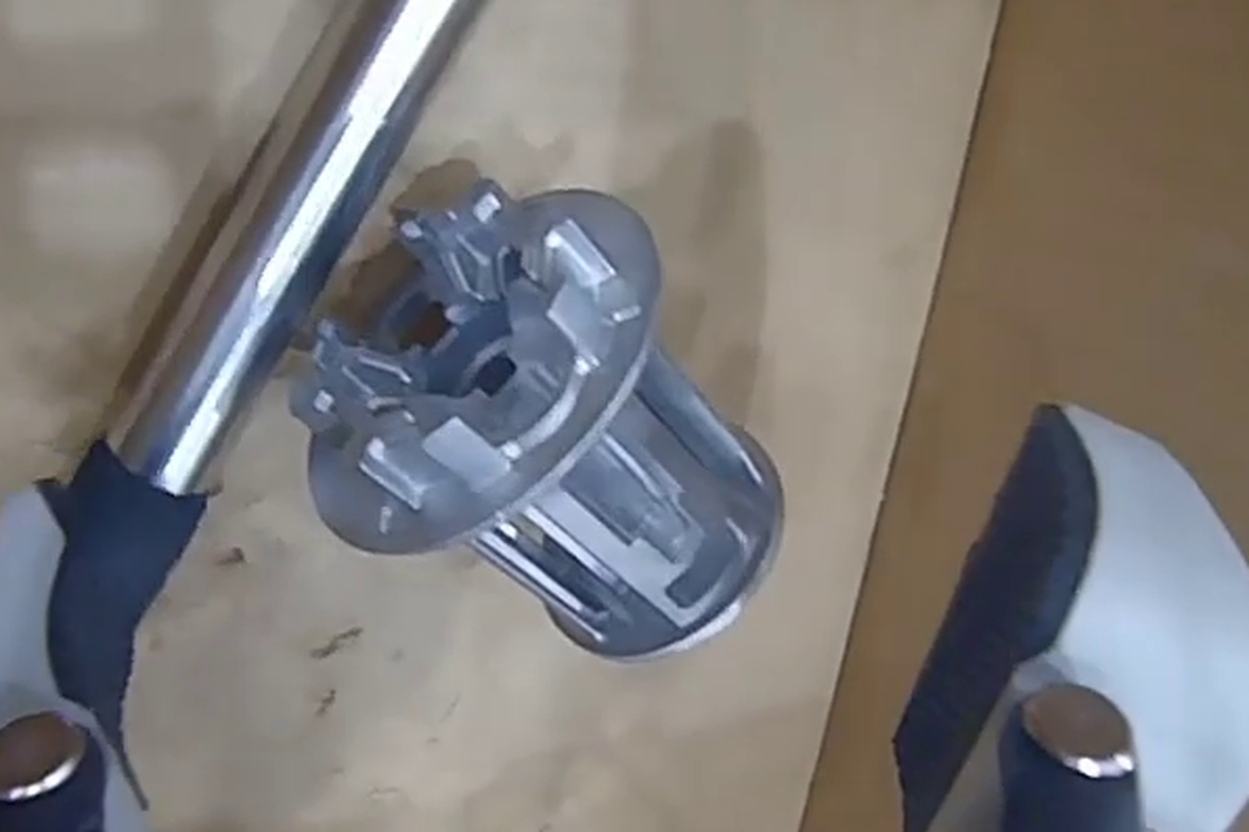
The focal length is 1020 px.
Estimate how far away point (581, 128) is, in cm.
16.4
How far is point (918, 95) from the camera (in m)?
0.186
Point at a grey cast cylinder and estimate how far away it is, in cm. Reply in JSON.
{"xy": [548, 428], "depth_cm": 13.1}
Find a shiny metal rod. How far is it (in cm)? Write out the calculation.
Position in the image: (336, 147)
Endpoints: (277, 112), (388, 175)
Apparent span = √((388 - 277)² + (175 - 112)²) = 128 px
Actual span ≈ 1.8 cm
Distance from the camera = focal length × actual span / apparent span = 1020 × 1.8 / 128 = 14.3 cm
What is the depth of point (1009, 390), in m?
0.192
